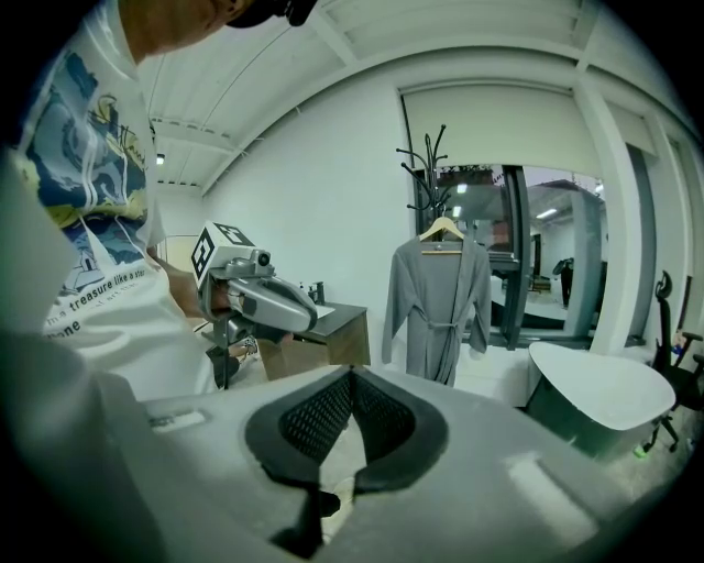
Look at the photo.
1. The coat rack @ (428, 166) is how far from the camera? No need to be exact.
Around 67 cm
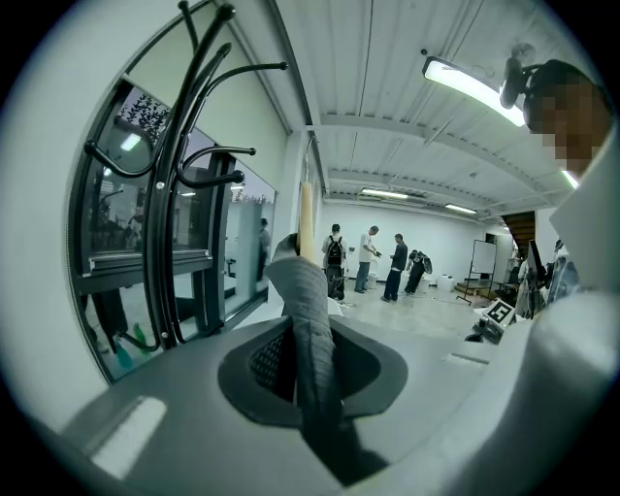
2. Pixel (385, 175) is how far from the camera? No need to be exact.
Around 284 cm
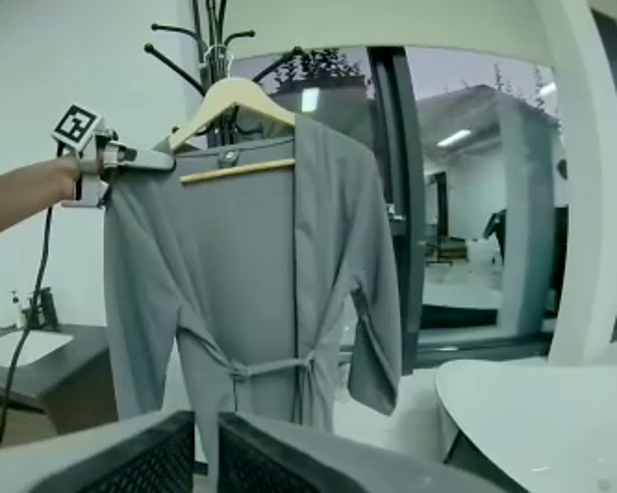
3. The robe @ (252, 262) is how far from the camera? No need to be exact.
Around 42 cm
